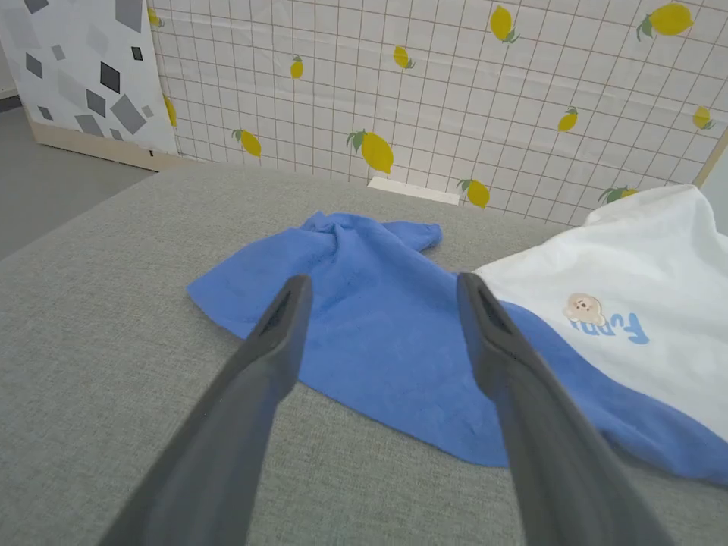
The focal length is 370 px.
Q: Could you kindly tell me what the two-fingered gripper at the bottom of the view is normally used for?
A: Grasping and holding objects
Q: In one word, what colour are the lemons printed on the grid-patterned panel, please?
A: Yellow
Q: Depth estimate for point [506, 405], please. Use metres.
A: 0.089
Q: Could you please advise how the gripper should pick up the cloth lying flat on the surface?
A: Pinch a raised fold gently
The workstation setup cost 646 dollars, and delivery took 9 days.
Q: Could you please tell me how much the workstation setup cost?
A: 646 dollars
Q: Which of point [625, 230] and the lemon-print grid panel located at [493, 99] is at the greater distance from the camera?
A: lemon-print grid panel located at [493, 99]
